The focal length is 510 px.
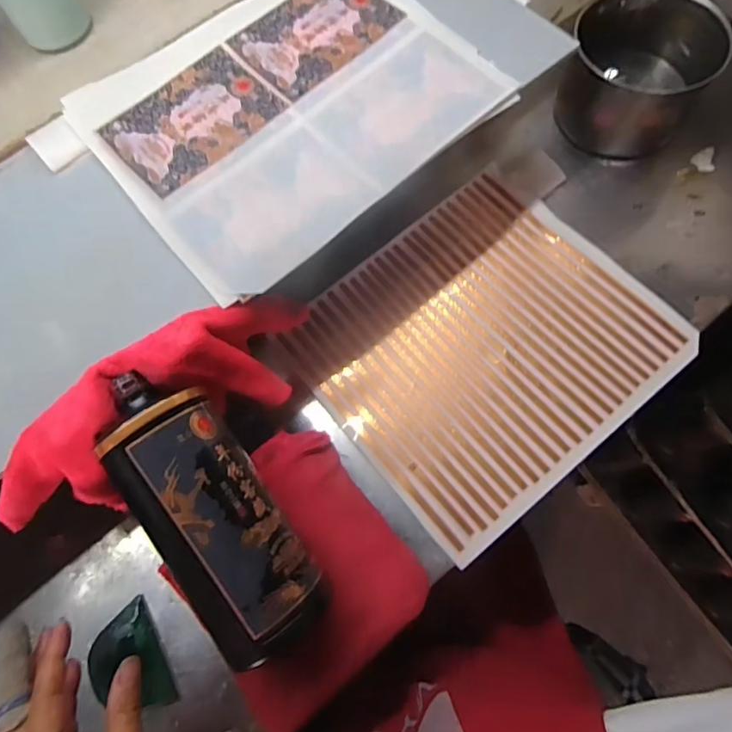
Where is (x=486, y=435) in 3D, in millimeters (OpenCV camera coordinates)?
(106, 61, 449)

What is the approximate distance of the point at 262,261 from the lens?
1.247ft

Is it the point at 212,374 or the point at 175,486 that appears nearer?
the point at 175,486

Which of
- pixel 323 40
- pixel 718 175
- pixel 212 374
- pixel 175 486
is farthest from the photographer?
pixel 718 175

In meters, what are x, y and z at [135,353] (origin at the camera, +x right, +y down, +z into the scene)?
(-0.155, -0.008, 0.337)

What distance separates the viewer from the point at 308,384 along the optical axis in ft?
1.55

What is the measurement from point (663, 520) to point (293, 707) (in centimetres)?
70.6

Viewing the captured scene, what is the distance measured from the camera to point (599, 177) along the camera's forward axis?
1.759 feet

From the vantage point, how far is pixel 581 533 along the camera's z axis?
99.4cm

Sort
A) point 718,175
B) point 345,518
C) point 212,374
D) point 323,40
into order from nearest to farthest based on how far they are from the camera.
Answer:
point 212,374 < point 345,518 < point 323,40 < point 718,175

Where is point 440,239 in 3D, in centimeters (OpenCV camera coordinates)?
(7.5, -12.8, 51.2)

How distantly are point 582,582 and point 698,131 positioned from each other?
2.635 ft

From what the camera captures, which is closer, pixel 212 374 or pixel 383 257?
pixel 212 374

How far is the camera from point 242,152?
16.31 inches

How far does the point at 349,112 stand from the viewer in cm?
42.0

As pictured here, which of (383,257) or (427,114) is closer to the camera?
(427,114)

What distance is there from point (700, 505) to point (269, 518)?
0.66 metres

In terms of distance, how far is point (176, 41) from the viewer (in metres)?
0.45

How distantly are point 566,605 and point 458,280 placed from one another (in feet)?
2.61

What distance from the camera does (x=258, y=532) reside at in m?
0.31

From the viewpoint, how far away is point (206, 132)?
0.42m

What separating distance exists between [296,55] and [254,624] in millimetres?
453

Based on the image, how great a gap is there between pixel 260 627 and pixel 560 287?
39.0cm
